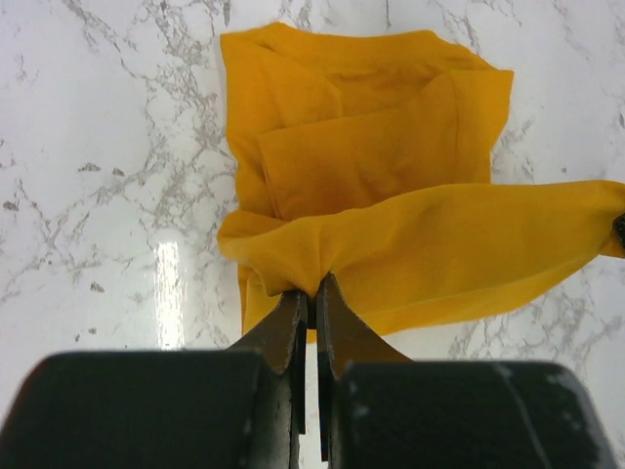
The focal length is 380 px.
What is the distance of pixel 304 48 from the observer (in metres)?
0.31

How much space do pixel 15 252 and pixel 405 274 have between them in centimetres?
29.1

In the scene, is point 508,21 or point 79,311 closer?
point 79,311

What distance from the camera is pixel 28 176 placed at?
0.927 feet

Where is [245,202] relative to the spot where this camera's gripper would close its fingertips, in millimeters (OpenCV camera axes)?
(-55, -45, 152)

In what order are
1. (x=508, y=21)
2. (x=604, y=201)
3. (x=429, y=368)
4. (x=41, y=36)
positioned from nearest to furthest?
(x=429, y=368), (x=604, y=201), (x=41, y=36), (x=508, y=21)

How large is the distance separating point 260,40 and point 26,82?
176mm

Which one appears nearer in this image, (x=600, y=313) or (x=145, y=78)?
(x=145, y=78)

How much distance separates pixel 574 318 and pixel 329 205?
26.4 cm

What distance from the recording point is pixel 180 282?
0.992 feet

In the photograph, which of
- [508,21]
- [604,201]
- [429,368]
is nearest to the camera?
[429,368]

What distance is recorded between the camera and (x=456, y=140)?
1.032 feet

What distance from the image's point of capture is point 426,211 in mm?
146

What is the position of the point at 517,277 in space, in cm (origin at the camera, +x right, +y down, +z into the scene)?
(8.3, 1.8, 15.9)

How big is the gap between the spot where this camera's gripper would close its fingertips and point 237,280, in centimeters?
17.2

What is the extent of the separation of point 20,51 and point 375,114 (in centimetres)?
27.1

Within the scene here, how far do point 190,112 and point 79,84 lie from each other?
8.3cm

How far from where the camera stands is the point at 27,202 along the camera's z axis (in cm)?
28.3

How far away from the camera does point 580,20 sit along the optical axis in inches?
14.11

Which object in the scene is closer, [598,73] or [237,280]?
[237,280]

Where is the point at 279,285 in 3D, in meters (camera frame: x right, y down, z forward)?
(-0.014, 0.018, 0.136)

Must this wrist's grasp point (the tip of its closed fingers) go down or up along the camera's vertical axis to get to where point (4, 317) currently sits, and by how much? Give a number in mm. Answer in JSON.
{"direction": "down", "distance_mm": 42}

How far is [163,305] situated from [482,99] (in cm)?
30.7

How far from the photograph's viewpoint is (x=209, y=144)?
0.30m

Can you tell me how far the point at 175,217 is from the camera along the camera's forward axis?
30.1cm

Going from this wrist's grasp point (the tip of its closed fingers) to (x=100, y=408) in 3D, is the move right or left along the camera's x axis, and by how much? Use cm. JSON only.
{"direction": "left", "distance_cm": 1.6}

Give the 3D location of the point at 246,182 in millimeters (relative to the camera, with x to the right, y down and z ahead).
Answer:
(-56, -42, 300)
